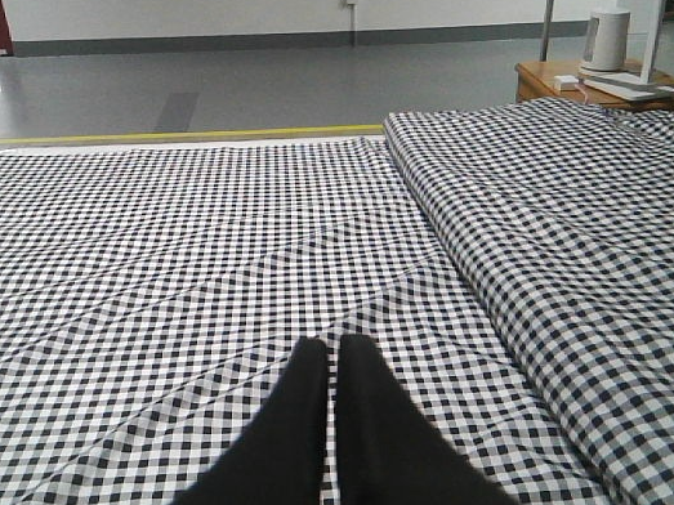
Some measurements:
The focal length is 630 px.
The point at (x=413, y=500) vs the point at (x=425, y=159), which is nearer the lens?
a: the point at (x=413, y=500)
b: the point at (x=425, y=159)
a
What's the depth to the point at (x=398, y=443)?
a: 8.1 cm
b: 14.4 cm
a
camera to the point at (x=30, y=445) distance pls
a: 31.9 cm
b: 70.0 cm
b
What's the distance to the point at (x=608, y=152) from the camera position?
a: 53.2 cm
b: 116.1 cm
b
What's the z-distance of the point at (x=375, y=275) from the camera?
a: 169.2 cm
b: 56.7 cm
c: 98.0 cm
c
What's the distance to the point at (x=468, y=159) from the camera position?
a: 228.5 cm
b: 119.7 cm
c: 436.2 cm
d: 62.7 cm
b
Tell me the distance between the point at (x=413, y=500) and the point at (x=398, y=443).
1.3 cm.
